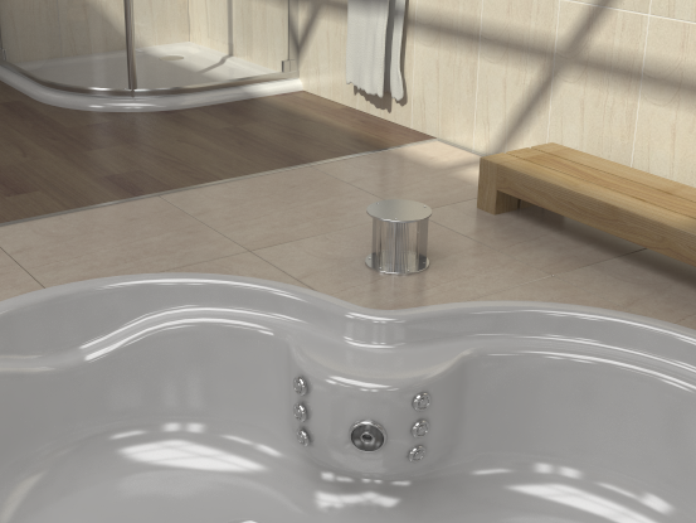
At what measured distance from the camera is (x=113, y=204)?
2.97m

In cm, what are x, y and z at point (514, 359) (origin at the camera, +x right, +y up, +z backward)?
(34, -20, -234)

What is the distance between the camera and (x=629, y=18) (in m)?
2.89

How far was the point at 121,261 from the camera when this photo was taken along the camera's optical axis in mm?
2600

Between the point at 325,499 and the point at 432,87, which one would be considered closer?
the point at 325,499

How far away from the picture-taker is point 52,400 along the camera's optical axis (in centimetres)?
239

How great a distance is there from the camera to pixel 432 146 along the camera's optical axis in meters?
3.52

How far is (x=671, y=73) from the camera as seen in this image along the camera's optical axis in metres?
2.83

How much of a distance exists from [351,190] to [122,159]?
746 mm

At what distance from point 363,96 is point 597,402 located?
1832 millimetres

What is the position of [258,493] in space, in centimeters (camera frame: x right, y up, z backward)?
(-19, -50, -242)

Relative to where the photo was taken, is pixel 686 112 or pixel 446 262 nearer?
pixel 446 262

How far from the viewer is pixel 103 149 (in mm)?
3452

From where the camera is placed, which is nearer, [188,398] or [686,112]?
[188,398]

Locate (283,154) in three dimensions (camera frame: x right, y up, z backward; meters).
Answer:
(-0.20, 0.33, -3.43)

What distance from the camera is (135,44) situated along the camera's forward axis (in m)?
3.83

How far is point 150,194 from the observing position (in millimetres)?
3044

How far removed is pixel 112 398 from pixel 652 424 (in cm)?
115

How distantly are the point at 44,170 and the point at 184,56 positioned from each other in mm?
861

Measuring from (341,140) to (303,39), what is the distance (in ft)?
2.34

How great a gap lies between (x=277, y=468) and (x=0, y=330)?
0.67 meters

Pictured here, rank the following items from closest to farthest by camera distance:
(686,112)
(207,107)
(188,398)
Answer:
(188,398) → (686,112) → (207,107)

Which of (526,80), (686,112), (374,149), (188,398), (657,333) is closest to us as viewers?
(657,333)
